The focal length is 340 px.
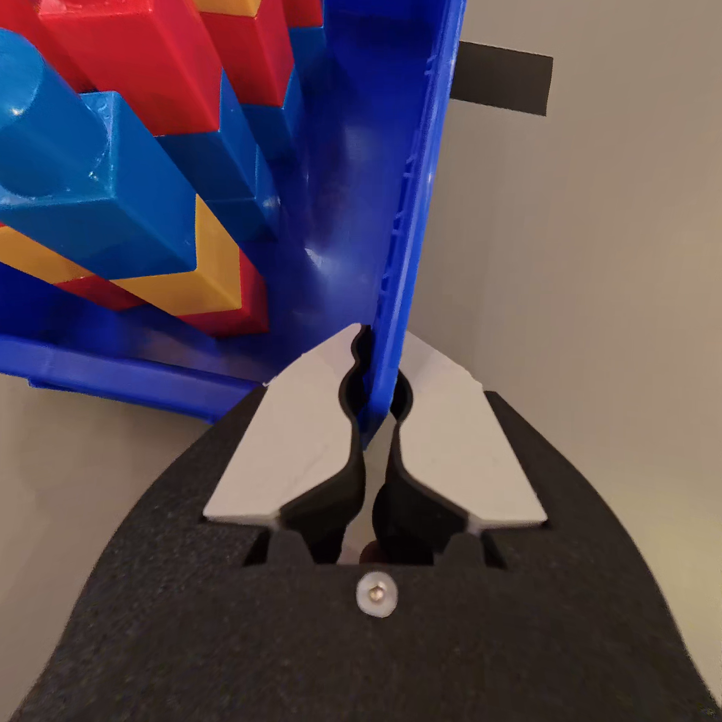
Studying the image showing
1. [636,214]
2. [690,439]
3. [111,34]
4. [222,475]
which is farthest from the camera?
[636,214]

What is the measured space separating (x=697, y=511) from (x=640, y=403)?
57 millimetres

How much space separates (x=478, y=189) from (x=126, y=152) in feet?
0.605

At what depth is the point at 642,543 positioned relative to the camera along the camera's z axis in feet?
0.534

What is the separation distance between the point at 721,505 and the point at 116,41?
30.3cm

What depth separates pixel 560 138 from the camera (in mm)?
210

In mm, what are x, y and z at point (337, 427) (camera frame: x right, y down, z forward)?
(-5, 16, 81)

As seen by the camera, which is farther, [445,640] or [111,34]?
[111,34]

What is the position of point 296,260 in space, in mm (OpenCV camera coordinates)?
(-36, -56, 192)

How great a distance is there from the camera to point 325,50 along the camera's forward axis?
0.194m

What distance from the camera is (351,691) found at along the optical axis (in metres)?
0.041

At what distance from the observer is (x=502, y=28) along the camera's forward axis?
22.8cm

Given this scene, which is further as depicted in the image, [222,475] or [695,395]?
[695,395]

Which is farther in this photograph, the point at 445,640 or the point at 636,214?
the point at 636,214

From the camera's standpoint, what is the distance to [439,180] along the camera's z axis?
0.209 metres

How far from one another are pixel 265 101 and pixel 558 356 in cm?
19.7

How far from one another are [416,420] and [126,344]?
175 mm

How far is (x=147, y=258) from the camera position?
10.9cm

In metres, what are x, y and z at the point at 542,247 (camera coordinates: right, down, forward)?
(0.107, -0.066, 0.196)

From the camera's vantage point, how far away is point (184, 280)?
0.123 m

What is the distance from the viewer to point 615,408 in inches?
6.93

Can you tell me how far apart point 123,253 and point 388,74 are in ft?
0.687

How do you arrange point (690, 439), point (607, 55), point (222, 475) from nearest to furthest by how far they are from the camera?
1. point (222, 475)
2. point (690, 439)
3. point (607, 55)
